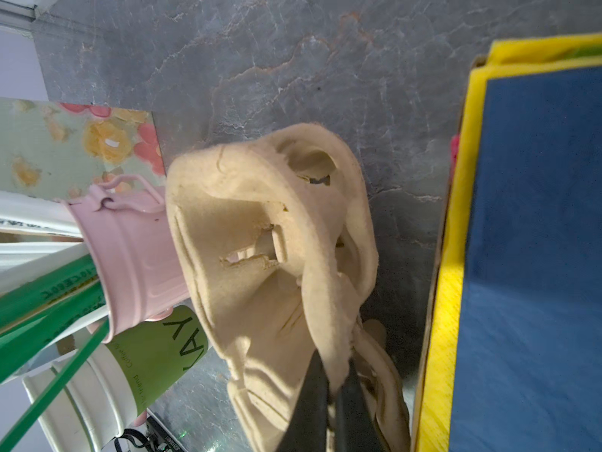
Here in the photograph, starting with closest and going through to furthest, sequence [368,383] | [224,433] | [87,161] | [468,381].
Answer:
[468,381], [368,383], [87,161], [224,433]

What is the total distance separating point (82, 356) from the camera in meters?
0.159

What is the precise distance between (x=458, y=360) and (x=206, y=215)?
4.88 inches

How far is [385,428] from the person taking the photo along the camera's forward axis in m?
0.132

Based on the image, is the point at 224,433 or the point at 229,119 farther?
the point at 224,433

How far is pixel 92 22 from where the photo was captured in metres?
0.347

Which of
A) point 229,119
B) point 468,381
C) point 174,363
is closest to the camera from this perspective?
point 468,381

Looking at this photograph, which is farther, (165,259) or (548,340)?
(165,259)

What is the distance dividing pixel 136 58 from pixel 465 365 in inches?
15.64

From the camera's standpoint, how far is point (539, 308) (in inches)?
3.12

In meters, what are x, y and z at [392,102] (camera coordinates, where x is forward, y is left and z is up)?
(0.139, -0.053, 0.066)

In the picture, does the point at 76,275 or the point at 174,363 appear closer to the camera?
the point at 76,275

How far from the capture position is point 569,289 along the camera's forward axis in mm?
72

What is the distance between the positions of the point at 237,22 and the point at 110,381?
29.8 centimetres

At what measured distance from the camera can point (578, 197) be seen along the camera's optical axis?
64 mm

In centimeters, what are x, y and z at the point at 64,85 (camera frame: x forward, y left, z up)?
(45.4, 37.7, 21.4)

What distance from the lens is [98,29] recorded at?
34.1cm

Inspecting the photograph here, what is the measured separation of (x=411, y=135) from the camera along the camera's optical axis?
0.450ft

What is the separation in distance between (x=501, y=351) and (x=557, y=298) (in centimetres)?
2.9

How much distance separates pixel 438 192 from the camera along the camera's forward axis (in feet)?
0.441

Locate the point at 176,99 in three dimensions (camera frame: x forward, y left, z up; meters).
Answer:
(0.276, 0.126, 0.123)

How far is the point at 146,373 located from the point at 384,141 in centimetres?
29.2
